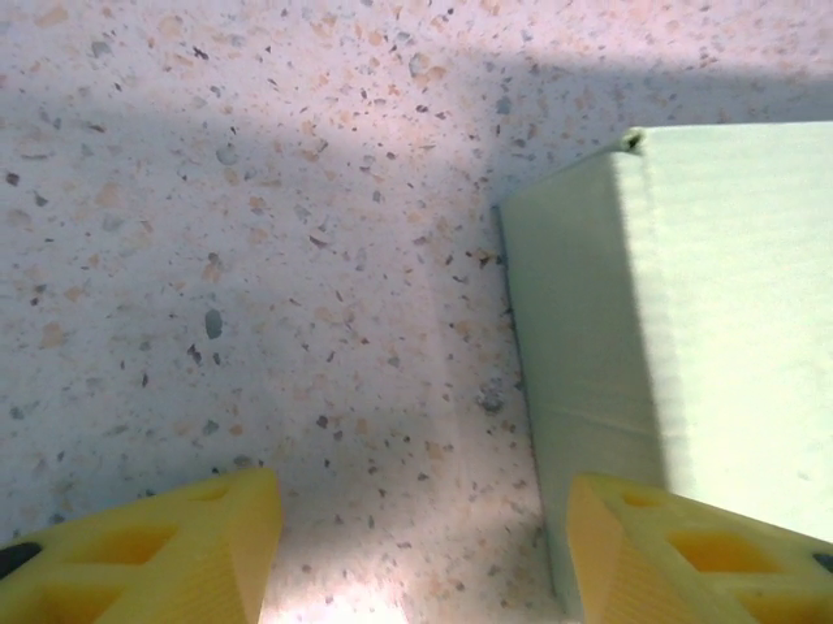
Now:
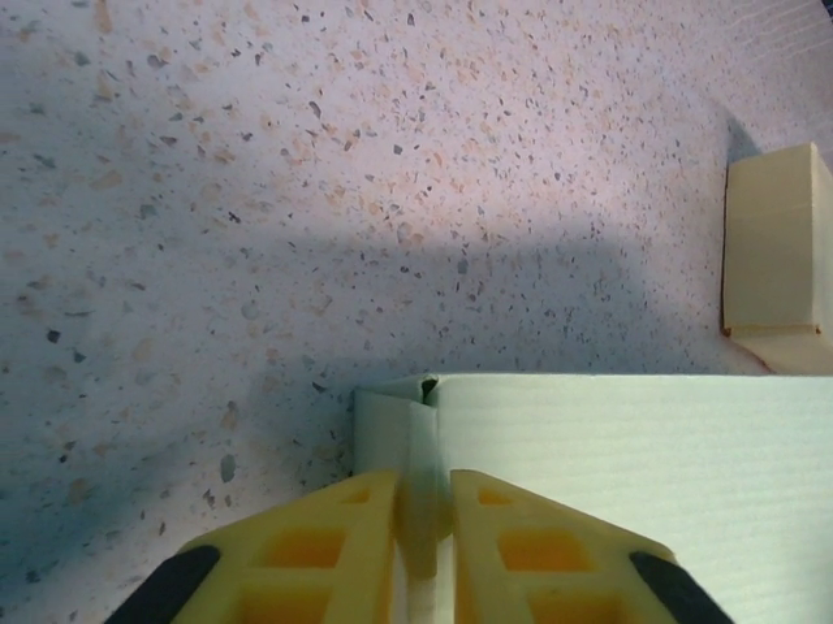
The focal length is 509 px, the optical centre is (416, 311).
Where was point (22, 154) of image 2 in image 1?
out of view
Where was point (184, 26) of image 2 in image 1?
out of view
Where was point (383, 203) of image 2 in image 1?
[387, 31]
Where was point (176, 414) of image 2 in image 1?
[153, 263]
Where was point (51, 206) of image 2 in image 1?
out of view
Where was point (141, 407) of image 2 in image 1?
[114, 255]
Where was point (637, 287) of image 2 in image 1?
hidden
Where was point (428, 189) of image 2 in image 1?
[449, 13]
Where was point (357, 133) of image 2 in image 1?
out of view
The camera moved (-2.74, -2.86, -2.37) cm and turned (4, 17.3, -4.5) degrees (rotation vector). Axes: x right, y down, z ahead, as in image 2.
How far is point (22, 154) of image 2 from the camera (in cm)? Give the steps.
Match in image 1: out of view, so can't triangulate
Estimated depth ~ 8.8 cm
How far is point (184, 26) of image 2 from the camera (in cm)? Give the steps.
Match in image 1: out of view, so can't triangulate
Estimated depth ~ 10.6 cm
